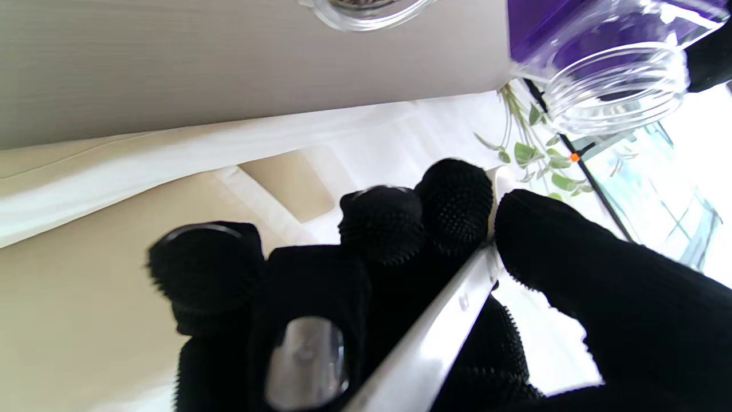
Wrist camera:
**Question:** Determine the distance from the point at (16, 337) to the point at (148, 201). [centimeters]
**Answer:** 15.9 cm

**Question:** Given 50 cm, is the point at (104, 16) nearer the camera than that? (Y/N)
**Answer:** Y

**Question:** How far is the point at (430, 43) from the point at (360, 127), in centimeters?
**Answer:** 17.6 cm

